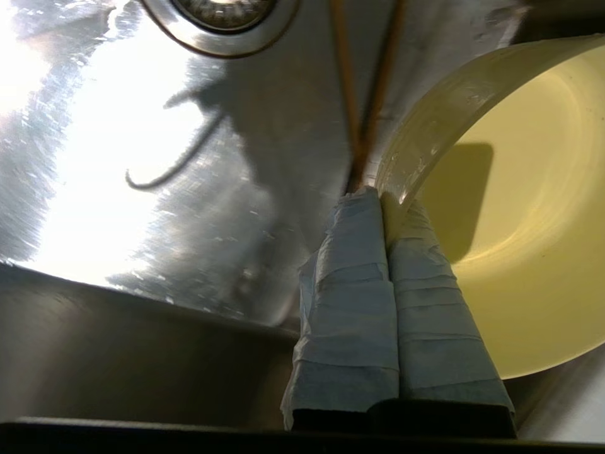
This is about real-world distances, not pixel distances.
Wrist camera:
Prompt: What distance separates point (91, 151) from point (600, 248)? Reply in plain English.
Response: They're about 12.8 inches apart.

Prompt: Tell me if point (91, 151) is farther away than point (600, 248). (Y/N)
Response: Y

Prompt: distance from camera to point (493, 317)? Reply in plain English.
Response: About 6.8 inches from the camera.

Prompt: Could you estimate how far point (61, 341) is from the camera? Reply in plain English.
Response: I'd estimate 12.2 inches.

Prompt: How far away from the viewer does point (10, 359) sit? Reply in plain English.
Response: I'd estimate 11.7 inches.

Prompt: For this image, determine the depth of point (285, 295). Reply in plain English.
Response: 15.4 inches, roughly.

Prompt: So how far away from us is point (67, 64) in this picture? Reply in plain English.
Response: Looks like 11.4 inches.

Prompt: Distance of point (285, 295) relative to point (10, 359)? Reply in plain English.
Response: Best guess: 8.2 inches.

